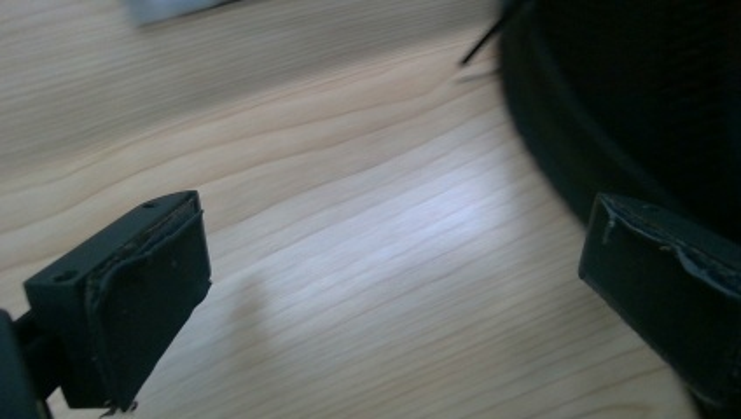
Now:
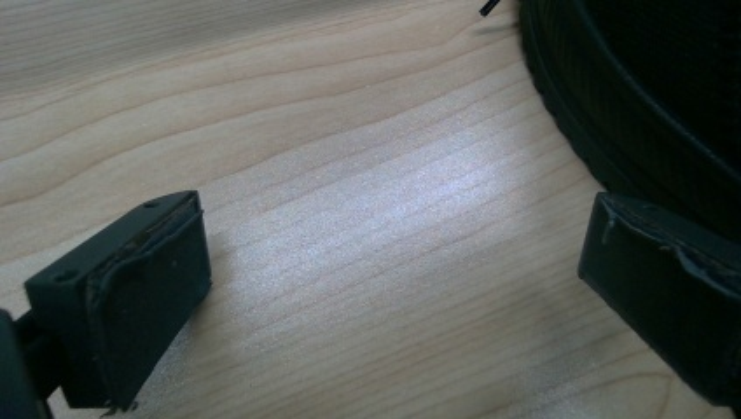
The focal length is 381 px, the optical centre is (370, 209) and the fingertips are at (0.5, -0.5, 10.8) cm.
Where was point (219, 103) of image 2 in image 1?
[225, 160]
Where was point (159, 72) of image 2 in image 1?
[175, 134]
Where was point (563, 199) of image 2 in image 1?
[541, 237]
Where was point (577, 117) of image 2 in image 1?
[552, 158]
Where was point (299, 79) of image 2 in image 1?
[296, 134]
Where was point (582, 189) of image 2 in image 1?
[561, 225]
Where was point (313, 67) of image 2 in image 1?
[308, 122]
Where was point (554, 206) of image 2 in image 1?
[532, 244]
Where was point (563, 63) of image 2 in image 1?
[537, 109]
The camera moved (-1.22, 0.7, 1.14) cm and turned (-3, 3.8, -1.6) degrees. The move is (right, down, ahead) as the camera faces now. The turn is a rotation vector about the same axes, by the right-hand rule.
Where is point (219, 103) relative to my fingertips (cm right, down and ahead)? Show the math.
In image 1: (225, 160)
Lens distortion: small
With the camera's turn undone = (225, 160) rotated by (3, -3.8, 1.6) degrees = (196, 133)
Shift in y = 133 - 103 = 30 px
Pixels from centre = 133 - 209 = -76 px
Depth = (focal length × move down - pixels from centre × move ahead) / shift = (381 × 0.7 - (-76) × 1.14) / 30 = (266.7 - (-86.64)) / 30 = 353.34 / 30 = 11.8 cm
Right of the camera = (x - centre x) × depth / focal length = (219 - 370) × 11.8 / 381 = -4.7 cm
Down from the camera = (y - centre y) × depth / focal length = (103 - 209) × 11.8 / 381 = -3.3 cm
From the fingertips = (right, down, depth) - fingertips = (-4.7, -3.3, 11.8) - (0.5, -0.5, 10.8) = (-5.2, -2.8, 1.0) cm
Between the fingers? no
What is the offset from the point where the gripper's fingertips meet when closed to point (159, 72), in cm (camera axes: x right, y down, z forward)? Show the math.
In image 1: (175, 134)
Lens distortion: small
With the camera's turn undone = (175, 134) rotated by (3, -3.8, 1.6) degrees = (142, 104)
Shift in y = 104 - 72 = 32 px
Pixels from centre = 104 - 209 = -105 px
Depth = (focal length × move down - pixels from centre × move ahead) / shift = (381 × 0.7 - (-105) × 1.14) / 32 = (266.7 - (-119.7)) / 32 = 386.4 / 32 = 12.1 cm
Right of the camera = (x - centre x) × depth / focal length = (159 - 370) × 12.1 / 381 = -6.7 cm
Down from the camera = (y - centre y) × depth / focal length = (72 - 209) × 12.1 / 381 = -4.4 cm
From the fingertips = (right, down, depth) - fingertips = (-6.7, -4.4, 12.1) - (0.5, -0.5, 10.8) = (-7.2, -3.9, 1.3) cm
Between the fingers? no
